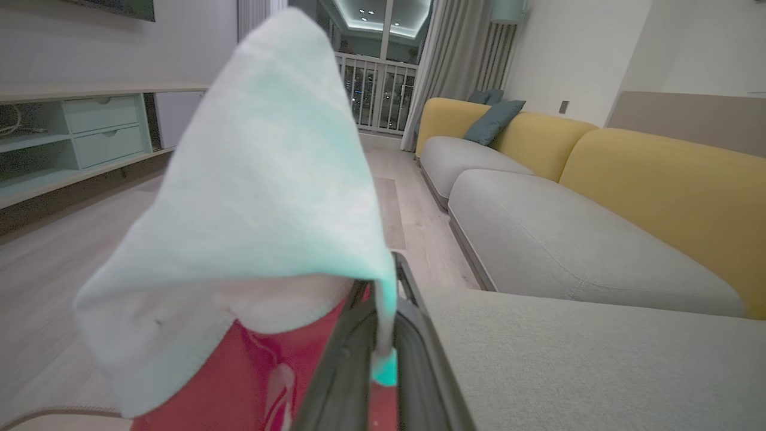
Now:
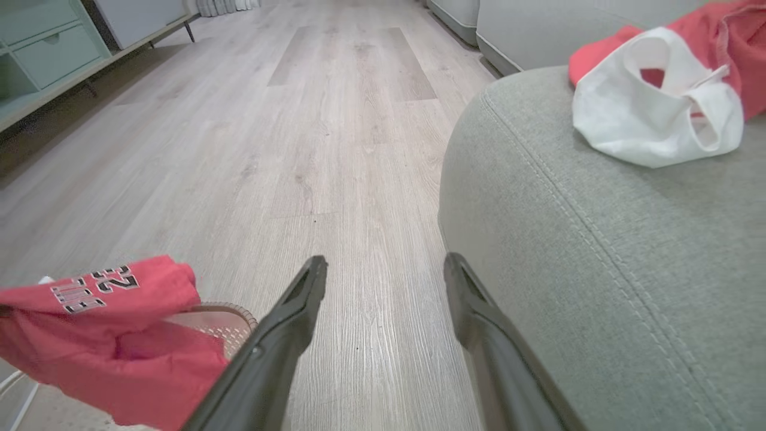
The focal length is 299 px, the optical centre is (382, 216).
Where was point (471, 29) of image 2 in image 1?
[445, 199]
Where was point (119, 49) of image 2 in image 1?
[161, 148]
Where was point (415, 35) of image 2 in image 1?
[405, 189]
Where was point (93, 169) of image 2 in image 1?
[93, 248]
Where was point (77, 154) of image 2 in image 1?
[85, 228]
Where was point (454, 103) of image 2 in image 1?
[418, 259]
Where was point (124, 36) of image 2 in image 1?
[169, 139]
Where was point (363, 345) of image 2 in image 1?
out of view
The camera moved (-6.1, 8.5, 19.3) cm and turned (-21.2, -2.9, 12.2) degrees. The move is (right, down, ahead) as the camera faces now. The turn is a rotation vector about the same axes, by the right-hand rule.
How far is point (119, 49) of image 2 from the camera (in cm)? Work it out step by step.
Match in image 1: (161, 148)
Lens distortion: too large to triangulate
Depth: about 148.5 cm
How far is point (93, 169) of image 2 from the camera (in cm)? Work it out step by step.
Match in image 1: (93, 248)
Lens distortion: too large to triangulate
Depth: about 99.3 cm
